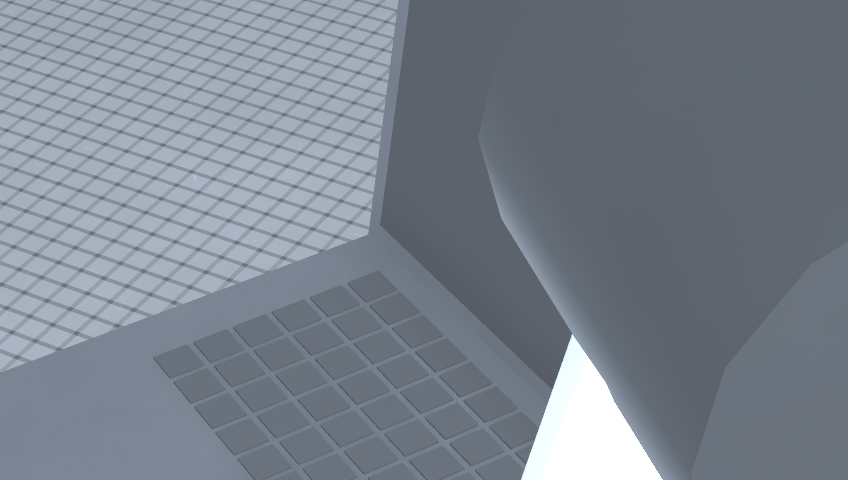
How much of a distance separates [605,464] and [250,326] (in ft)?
1.786

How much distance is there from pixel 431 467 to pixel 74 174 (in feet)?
0.937

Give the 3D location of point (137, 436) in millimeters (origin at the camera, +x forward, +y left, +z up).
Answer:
(900, 116, -80)

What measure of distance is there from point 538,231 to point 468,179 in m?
0.506

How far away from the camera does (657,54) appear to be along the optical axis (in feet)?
1.314

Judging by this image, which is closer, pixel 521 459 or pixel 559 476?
pixel 559 476

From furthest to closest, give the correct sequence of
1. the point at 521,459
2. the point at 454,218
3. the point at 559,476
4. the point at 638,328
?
1. the point at 454,218
2. the point at 521,459
3. the point at 559,476
4. the point at 638,328

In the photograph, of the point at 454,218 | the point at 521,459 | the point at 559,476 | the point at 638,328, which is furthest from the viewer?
the point at 454,218

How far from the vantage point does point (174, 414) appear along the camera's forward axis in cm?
91.1

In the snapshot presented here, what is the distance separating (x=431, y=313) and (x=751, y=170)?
0.595 m

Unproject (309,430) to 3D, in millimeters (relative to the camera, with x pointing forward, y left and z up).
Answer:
(900, 46, -77)

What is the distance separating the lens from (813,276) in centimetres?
35.2

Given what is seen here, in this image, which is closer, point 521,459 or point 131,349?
point 521,459

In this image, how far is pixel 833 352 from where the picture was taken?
36.4 centimetres

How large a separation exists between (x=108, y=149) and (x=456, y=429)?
0.282m

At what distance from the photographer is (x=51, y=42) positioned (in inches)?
46.20

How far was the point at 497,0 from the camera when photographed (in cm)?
88.7

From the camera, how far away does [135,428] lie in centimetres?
90.4

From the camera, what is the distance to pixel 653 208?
15.17 inches

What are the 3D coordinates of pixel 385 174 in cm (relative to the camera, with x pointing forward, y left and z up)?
(98.9, 1.7, 2.9)

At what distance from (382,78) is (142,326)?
0.784 feet

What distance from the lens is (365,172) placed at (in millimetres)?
1071
